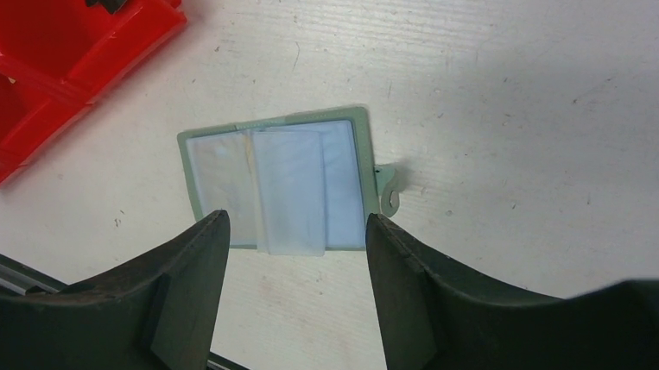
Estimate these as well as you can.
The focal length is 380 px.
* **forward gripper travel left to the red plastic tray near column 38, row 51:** 16.8 centimeters
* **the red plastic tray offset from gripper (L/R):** 19.7 centimeters left
